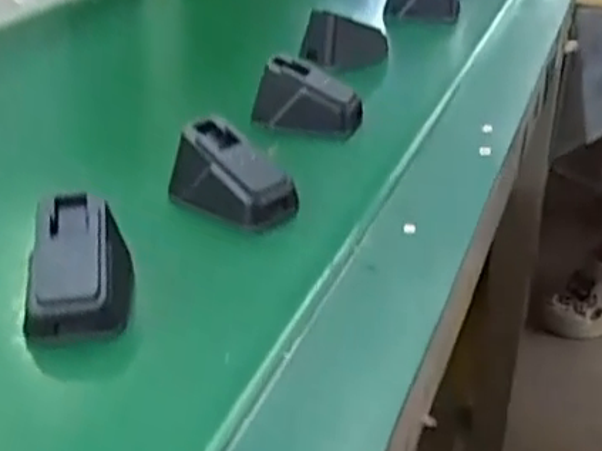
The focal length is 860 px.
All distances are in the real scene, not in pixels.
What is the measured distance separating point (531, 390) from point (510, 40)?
77.3cm

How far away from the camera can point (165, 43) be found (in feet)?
3.450

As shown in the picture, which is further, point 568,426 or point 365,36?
point 568,426

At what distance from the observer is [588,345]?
144.8cm

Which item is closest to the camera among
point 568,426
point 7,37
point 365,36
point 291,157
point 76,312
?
point 76,312

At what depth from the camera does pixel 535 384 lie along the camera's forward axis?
4.406 feet

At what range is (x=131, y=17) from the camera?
1.017 metres

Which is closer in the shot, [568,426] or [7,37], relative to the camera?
[7,37]

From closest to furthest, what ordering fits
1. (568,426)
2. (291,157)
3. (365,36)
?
(291,157), (365,36), (568,426)

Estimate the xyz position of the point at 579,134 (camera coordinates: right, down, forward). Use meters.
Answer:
(0.297, -0.097, 0.901)

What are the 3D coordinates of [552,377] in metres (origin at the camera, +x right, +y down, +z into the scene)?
(0.401, 0.243, 1.348)

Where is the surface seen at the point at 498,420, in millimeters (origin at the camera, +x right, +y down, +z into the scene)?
(278, 275, 1193)

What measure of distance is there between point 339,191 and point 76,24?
541 mm

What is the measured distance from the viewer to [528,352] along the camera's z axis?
1409 mm

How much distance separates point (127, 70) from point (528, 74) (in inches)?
19.86

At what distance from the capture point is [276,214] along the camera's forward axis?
0.462m

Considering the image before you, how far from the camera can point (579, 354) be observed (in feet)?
4.651

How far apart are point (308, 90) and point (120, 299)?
23.7 cm

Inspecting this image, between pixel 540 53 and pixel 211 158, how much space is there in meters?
0.388

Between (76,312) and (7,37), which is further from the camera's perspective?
(7,37)

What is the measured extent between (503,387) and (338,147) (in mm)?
716

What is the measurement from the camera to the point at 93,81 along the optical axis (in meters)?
1.021

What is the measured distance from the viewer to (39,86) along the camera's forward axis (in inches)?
38.74
